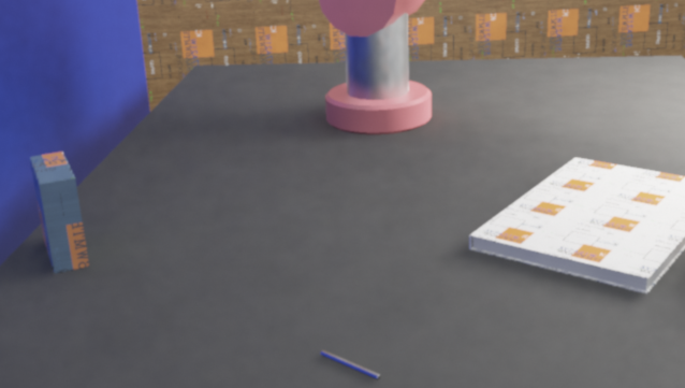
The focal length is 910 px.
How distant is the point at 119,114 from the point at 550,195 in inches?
28.17

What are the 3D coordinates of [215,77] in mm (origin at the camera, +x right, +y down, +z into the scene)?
(-186, -170, 1334)

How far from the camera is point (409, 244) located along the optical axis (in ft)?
2.544

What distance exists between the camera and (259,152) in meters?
1.016

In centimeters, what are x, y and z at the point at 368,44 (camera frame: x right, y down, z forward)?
(3.0, -17.0, 104.1)

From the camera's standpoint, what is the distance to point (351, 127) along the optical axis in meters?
1.058

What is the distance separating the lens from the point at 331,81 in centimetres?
128.9

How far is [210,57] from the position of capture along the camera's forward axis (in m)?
2.890

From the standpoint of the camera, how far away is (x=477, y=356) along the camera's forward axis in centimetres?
60.9

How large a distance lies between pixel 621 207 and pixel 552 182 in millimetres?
81

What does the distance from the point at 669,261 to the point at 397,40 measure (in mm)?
443

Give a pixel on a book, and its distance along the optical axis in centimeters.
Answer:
(601, 224), 76.6 centimeters

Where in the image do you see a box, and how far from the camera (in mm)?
(59, 212), 735 mm

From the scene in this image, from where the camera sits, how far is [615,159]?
94.6 cm

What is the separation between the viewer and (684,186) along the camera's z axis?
0.836 metres

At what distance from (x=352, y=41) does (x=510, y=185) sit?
0.277 meters

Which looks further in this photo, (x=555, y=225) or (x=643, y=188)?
(x=643, y=188)
